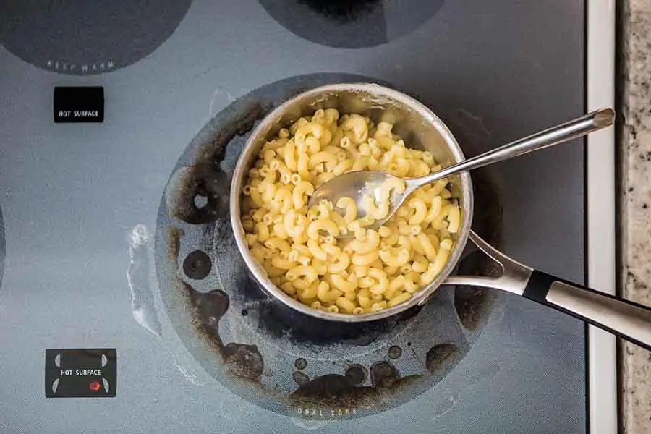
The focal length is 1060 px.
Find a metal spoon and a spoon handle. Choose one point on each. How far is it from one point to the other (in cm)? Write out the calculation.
Metal spoon: at (499, 154), depth: about 66.6 cm
Spoon handle: at (526, 145), depth: about 65.3 cm
Offset across the image: about 1.6 cm
Depth offset = 66.6 - 65.3 = 1.3 cm
Distance = sqrt(offset across the image^2 + depth offset^2) = sqrt(1.6^2 + 1.3^2) = 2.1 cm
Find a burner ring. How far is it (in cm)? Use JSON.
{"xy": [267, 325], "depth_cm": 74.9}
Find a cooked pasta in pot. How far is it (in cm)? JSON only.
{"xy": [320, 226], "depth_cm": 71.0}
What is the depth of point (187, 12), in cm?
76.3
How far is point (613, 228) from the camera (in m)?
0.749
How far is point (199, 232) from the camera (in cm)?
75.4
